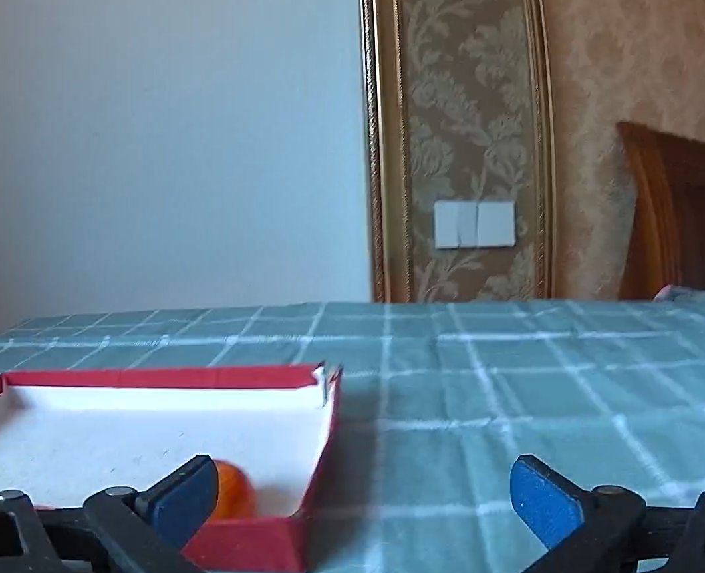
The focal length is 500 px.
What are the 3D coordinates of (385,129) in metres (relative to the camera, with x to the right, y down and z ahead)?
(0.060, -0.294, 0.899)

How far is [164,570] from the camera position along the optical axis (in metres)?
0.06

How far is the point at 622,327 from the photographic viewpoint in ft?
1.86

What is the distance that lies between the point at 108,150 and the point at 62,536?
975 mm

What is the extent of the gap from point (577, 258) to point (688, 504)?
37.57 inches

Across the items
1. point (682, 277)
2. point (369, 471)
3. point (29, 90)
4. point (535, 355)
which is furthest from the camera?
point (682, 277)

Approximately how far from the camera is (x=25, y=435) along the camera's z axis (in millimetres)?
330

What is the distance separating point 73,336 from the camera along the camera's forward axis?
0.63 m

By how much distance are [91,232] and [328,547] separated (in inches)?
34.97

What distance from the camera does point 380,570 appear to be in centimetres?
20.2

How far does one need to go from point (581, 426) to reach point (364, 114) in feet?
2.37

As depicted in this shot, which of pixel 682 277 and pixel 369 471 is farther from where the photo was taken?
pixel 682 277

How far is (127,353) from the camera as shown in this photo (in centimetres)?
54.9

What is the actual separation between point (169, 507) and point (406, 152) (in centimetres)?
89.2

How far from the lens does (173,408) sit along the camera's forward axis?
0.38 meters

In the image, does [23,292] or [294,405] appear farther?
[23,292]

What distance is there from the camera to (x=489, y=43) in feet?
3.03

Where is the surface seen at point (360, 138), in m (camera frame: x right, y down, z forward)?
(0.015, -0.290, 0.945)

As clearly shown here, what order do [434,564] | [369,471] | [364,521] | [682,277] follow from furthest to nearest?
[682,277] > [369,471] > [364,521] > [434,564]

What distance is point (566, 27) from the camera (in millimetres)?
1002

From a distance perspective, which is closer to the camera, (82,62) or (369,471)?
(369,471)

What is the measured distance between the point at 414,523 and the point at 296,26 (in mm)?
926

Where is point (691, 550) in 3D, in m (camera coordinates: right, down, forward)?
(0.054, 0.040, 0.057)
